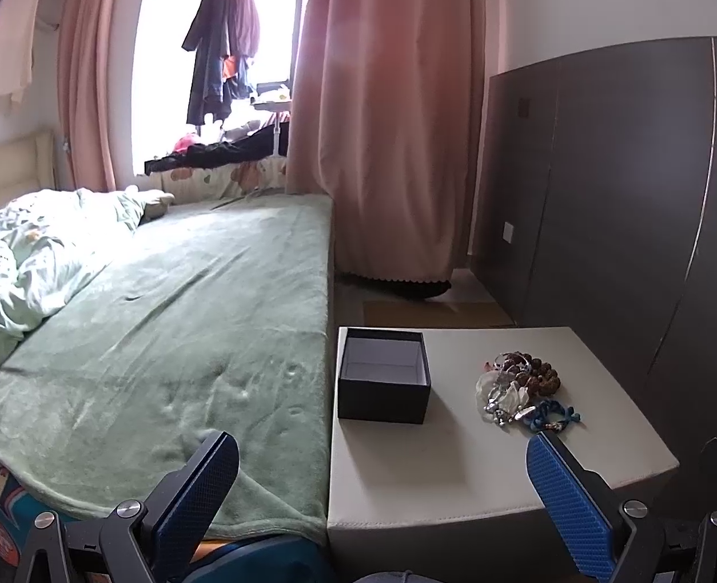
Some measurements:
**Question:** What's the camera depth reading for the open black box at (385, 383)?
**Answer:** About 0.364 meters

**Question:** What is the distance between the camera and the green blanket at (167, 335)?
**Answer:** About 0.547 meters

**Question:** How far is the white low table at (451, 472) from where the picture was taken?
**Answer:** About 0.315 meters

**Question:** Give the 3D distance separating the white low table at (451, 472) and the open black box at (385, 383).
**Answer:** About 0.119 meters

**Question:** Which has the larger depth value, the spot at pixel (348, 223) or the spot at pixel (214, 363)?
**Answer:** The spot at pixel (348, 223)

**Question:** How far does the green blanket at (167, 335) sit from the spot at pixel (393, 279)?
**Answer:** About 1.220 meters

